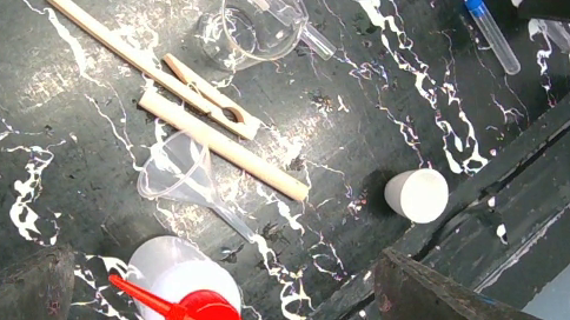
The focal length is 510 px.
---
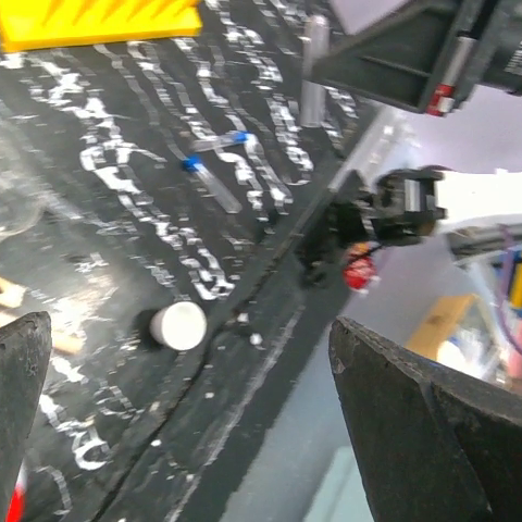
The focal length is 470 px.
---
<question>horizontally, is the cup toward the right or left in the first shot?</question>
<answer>Right</answer>
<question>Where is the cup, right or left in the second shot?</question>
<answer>Left</answer>
